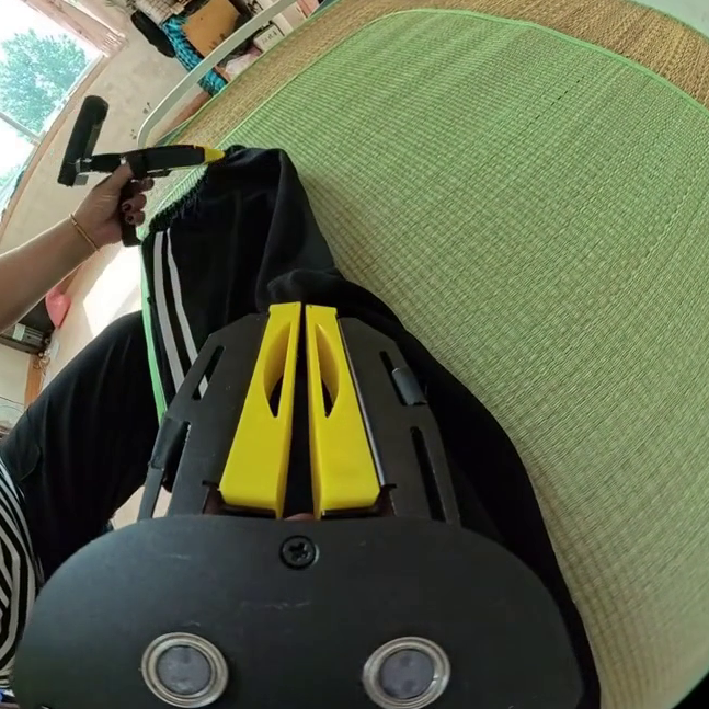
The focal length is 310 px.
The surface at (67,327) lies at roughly 245.5 centimeters from the camera.
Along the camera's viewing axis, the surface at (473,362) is 24.0 centimeters out.
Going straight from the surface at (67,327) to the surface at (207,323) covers 368.0 centimeters.
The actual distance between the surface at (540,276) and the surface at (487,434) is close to 13.4 centimeters.
